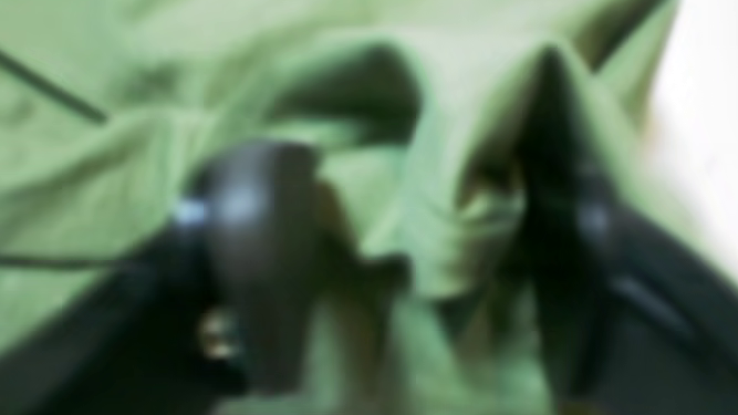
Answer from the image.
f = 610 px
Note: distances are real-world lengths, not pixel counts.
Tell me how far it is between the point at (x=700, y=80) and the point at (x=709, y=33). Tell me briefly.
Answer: Looks like 1.7 centimetres.
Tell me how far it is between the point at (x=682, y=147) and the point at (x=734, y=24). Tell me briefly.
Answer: Looks like 4.7 centimetres.
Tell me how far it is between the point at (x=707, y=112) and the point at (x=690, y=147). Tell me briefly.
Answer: Looks like 1.3 centimetres.
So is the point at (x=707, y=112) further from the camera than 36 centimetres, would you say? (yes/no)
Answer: no
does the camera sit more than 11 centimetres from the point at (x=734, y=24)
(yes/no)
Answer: yes
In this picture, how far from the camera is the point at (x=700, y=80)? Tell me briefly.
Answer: Roughly 19.5 centimetres.
